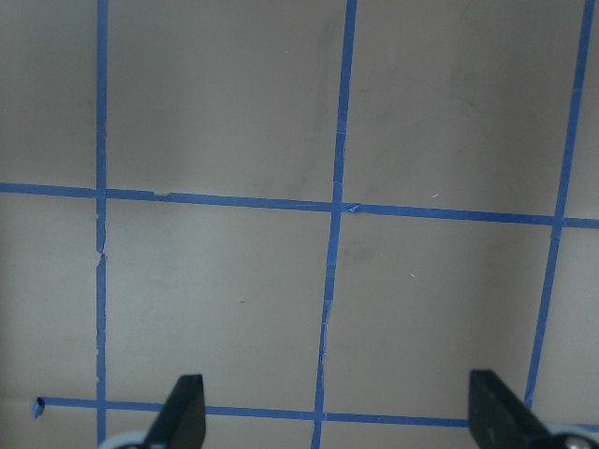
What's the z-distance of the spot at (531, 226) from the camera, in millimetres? 460 millimetres
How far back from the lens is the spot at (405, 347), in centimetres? 48.0 centimetres
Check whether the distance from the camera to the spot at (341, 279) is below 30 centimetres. no
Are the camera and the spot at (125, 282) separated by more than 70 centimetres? no
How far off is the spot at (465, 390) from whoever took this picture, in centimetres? 49.0 centimetres
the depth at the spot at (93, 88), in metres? 0.431 metres
